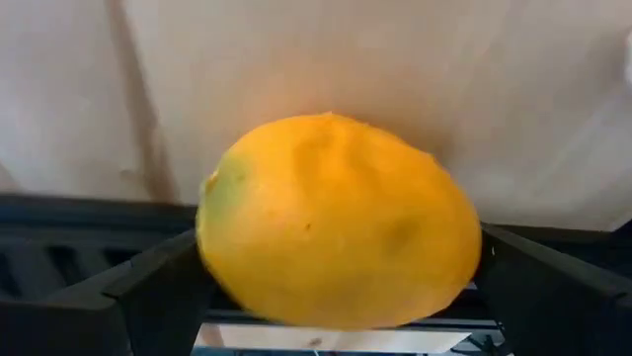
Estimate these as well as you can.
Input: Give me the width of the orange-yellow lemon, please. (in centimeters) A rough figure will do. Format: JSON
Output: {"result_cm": 5}
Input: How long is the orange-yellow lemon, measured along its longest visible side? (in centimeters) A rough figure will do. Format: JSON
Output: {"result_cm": 8}
